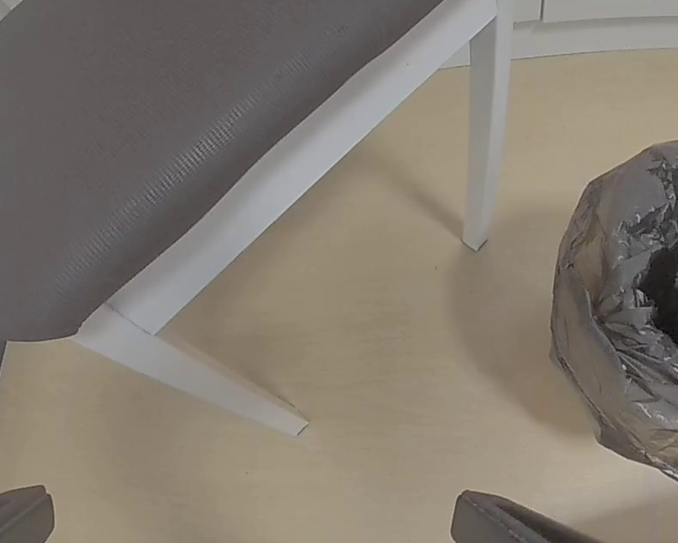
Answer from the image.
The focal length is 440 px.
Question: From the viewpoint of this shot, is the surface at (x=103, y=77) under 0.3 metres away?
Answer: yes

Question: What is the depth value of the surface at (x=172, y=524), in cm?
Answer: 50.1

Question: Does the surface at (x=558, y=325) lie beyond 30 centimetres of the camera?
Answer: yes

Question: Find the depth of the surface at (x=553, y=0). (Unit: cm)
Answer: 60.6

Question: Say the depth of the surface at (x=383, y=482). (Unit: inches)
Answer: 19.2

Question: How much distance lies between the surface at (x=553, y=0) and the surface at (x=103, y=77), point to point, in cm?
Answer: 68.7

